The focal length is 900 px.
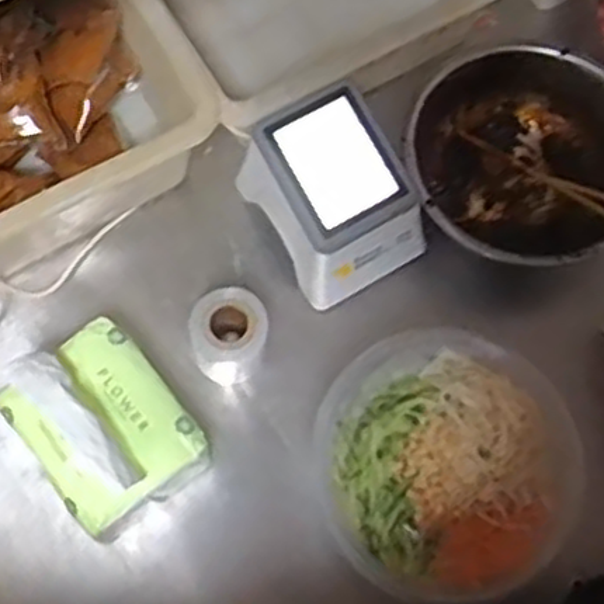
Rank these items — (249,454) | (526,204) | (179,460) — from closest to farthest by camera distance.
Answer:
(179,460) < (249,454) < (526,204)

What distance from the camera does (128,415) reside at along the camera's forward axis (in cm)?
59.2

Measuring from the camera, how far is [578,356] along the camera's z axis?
0.673 meters

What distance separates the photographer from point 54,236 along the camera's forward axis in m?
0.680

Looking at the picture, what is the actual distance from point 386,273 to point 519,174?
0.138 meters

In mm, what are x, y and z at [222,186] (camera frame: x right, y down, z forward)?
(-63, -93, 713)

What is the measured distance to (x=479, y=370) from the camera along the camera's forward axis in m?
0.601

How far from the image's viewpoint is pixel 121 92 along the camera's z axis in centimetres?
71.5

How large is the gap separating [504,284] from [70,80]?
1.206ft

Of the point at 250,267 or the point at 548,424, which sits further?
the point at 250,267

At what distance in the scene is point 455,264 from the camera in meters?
0.698

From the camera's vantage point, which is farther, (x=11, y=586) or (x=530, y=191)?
(x=530, y=191)

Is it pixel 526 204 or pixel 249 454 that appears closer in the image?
pixel 249 454

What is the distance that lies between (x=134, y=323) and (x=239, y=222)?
0.112 metres

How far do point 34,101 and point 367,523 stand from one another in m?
0.386

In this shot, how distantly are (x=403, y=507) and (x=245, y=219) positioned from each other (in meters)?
0.259

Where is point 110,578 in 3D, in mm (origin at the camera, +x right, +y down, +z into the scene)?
(-130, 186, 636)

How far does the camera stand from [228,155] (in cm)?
71.3

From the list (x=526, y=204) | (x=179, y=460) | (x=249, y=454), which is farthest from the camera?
(x=526, y=204)

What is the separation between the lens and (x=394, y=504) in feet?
1.866

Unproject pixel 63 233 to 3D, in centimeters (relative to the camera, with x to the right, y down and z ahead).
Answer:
(-18.0, -5.2, 68.2)

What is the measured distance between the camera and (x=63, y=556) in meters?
0.634

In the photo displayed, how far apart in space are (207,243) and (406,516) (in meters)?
0.252
